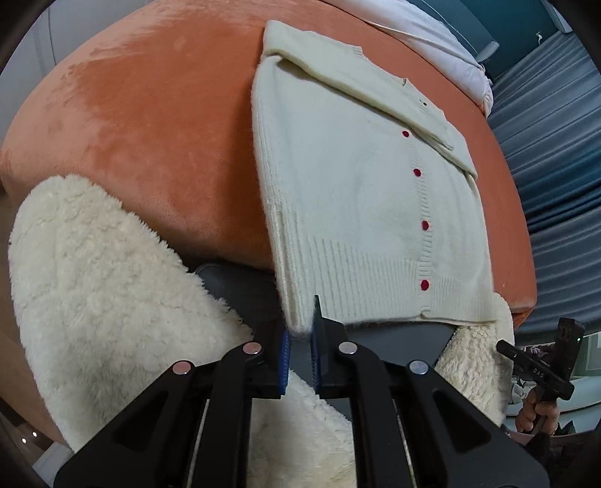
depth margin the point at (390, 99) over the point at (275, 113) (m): 0.119
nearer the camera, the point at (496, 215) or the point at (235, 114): point at (235, 114)
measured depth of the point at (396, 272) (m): 0.191
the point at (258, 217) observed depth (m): 0.176
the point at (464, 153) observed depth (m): 0.360
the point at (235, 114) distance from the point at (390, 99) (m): 0.234
